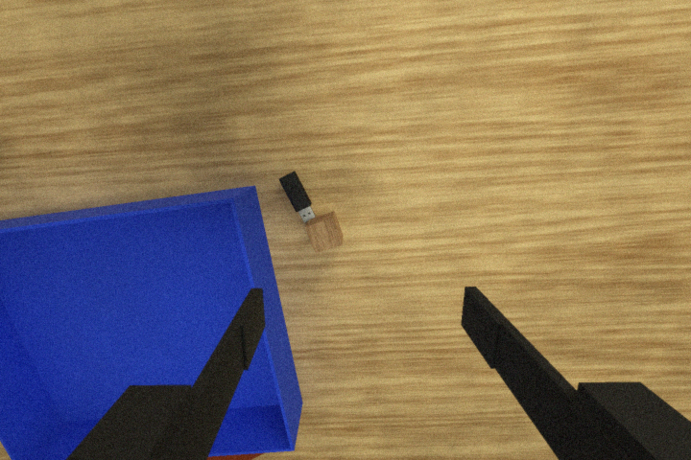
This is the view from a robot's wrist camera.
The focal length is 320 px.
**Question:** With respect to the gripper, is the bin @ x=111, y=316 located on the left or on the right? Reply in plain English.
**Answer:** Compared with the jaws, the bin @ x=111, y=316 is off to the left.

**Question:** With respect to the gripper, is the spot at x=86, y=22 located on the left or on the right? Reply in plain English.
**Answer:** Compared with the jaws, the spot at x=86, y=22 is off to the left.

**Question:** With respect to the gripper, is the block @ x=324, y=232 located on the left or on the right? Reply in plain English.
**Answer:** Compared with the jaws, the block @ x=324, y=232 is off to the left.

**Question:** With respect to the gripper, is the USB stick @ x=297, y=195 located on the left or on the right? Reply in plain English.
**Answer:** Compared with the jaws, the USB stick @ x=297, y=195 is off to the left.

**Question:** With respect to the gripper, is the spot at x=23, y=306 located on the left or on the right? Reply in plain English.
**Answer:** Compared with the jaws, the spot at x=23, y=306 is off to the left.

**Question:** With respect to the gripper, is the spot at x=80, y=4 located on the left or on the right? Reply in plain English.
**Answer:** Compared with the jaws, the spot at x=80, y=4 is off to the left.

